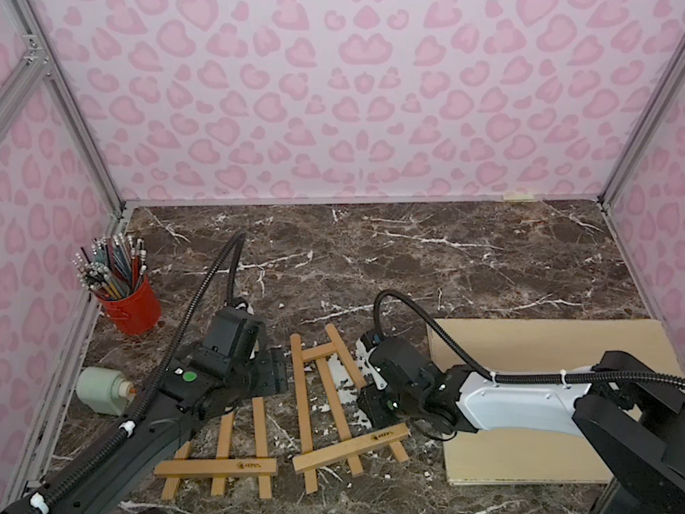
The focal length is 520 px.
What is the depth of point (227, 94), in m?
1.057
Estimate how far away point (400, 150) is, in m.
1.169
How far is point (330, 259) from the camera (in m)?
1.131
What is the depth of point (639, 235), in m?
1.178
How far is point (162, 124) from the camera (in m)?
1.111
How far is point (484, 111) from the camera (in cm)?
108.9
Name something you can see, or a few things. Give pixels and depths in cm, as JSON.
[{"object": "coloured pencils bundle", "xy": [114, 266], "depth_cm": 97.3}, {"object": "red metal bucket", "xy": [136, 314], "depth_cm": 96.1}, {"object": "white glue bottle", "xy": [97, 388], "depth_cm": 83.8}]
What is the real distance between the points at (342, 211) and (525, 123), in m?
0.447
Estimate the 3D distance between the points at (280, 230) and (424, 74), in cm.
46.1
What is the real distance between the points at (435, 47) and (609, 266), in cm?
59.6
